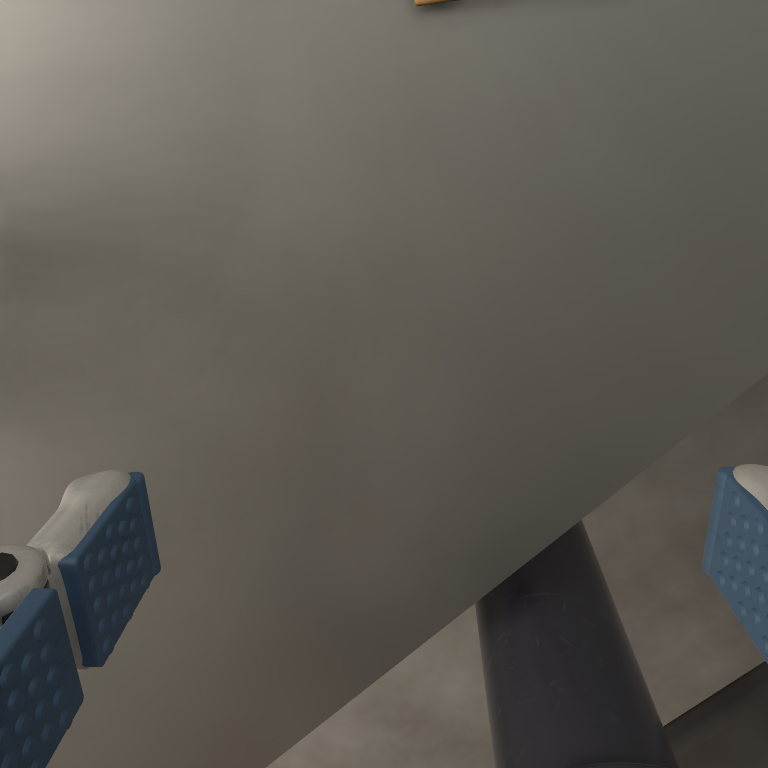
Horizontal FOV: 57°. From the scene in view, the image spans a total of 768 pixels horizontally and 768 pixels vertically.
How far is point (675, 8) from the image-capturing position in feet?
1.144

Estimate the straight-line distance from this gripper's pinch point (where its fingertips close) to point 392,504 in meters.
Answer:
0.330

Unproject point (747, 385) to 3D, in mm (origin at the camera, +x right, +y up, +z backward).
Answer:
(216, -1, -423)

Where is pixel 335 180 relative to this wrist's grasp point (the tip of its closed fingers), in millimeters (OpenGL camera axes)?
(-35, 136, -249)

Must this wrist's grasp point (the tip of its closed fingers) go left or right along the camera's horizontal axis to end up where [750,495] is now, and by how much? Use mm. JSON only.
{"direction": "right", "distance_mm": 54}

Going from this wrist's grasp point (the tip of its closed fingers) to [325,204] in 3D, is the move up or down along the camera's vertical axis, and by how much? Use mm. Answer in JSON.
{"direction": "up", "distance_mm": 125}

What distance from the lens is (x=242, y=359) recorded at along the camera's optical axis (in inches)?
16.87

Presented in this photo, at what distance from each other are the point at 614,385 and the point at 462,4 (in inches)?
8.89

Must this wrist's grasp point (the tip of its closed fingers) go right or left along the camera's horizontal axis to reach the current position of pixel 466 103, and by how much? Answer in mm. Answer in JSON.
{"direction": "right", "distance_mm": 35}

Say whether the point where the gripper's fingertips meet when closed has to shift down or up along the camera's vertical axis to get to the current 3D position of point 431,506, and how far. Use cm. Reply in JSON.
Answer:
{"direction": "down", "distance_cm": 5.4}

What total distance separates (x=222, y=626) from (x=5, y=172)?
12.83 inches

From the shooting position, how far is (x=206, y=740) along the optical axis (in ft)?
1.809

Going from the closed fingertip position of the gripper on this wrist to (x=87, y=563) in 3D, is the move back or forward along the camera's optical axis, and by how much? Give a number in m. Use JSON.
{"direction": "back", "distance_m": 0.026}

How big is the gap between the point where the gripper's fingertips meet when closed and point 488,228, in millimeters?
283

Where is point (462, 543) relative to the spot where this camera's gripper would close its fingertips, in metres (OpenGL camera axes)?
(0.044, -0.081, -0.335)

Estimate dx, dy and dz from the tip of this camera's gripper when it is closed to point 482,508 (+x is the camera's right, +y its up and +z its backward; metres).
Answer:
(0.056, -0.055, -0.324)

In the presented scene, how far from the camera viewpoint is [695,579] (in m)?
1.387

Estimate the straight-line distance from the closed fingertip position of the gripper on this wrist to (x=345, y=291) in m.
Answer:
0.285

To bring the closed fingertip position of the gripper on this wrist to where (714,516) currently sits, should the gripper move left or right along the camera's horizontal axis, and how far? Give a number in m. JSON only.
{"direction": "right", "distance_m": 0.053}
